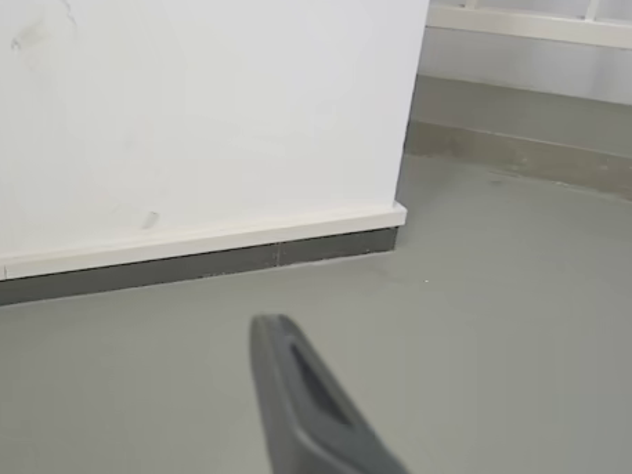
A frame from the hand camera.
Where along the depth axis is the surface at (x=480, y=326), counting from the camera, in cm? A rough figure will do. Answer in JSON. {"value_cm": 98}
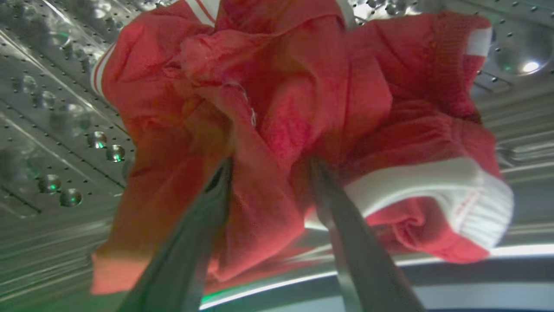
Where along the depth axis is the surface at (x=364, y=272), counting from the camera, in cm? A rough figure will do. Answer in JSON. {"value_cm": 6}
